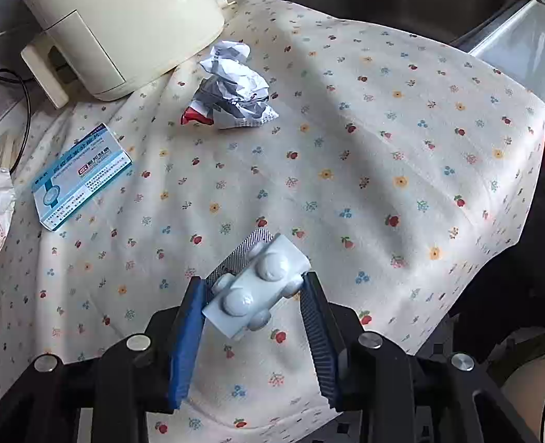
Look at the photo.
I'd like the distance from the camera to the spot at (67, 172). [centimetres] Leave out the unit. 25.6
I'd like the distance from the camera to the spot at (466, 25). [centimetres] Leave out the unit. 38.8
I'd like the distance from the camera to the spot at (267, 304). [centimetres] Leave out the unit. 11.3
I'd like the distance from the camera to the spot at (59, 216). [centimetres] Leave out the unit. 24.7
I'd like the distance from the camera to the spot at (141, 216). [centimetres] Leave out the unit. 23.5
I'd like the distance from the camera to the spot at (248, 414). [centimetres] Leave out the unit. 15.0
